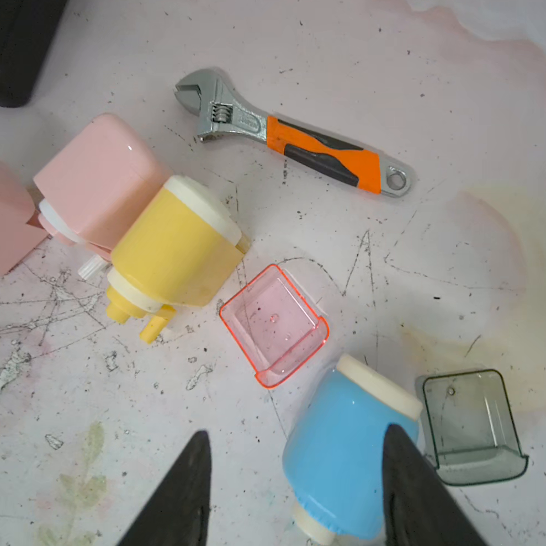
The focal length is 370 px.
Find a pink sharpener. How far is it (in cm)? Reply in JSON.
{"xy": [280, 331], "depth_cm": 27.1}
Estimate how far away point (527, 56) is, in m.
0.304
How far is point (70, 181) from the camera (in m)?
0.223
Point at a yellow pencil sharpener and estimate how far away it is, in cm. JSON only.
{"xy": [181, 250], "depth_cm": 20.7}
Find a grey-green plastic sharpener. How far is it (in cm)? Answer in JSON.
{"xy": [471, 436], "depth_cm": 24.8}
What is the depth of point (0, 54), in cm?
28.7
